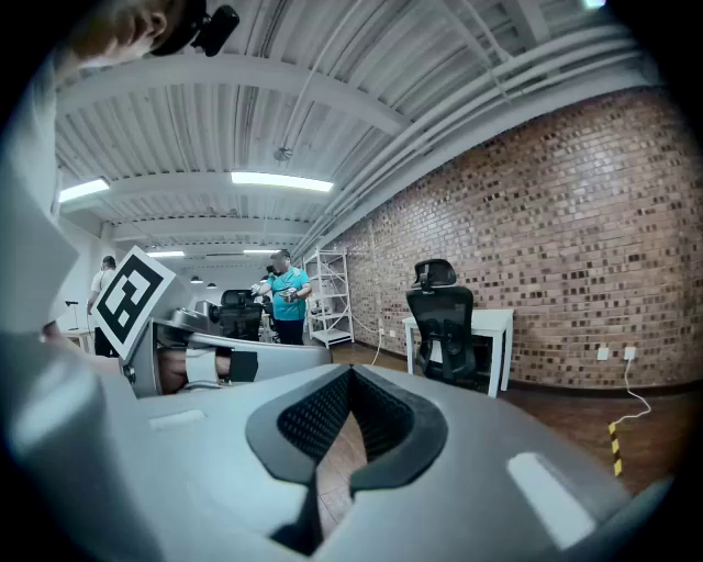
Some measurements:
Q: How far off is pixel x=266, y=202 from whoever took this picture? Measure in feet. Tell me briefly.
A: 9.9 ft from the camera.
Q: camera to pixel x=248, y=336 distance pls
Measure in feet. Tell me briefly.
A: 5.0 ft, roughly.
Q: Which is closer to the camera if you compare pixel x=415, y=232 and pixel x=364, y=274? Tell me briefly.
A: It's pixel x=415, y=232.
